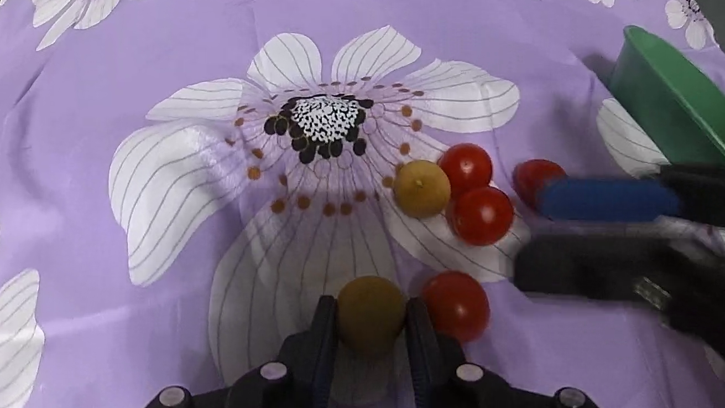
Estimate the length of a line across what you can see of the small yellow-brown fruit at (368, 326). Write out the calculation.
True span ≈ 2.8 cm
Edge pixels: (366, 356), (373, 276)
Span in the image = √((373 − 366)² + (356 − 276)²) = 80 px
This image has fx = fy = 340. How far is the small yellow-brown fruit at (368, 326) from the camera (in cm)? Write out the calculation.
Distance = focal length × true span ÷ span in the image = 340 × 2.8 ÷ 80 = 11.9 cm
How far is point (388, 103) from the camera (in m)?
0.161
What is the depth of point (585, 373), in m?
0.129
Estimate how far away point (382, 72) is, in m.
0.201
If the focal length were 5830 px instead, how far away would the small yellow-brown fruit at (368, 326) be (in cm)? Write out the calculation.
Distance = focal length × true span ÷ span in the image = 5830 × 2.8 ÷ 80 = 204.0 cm
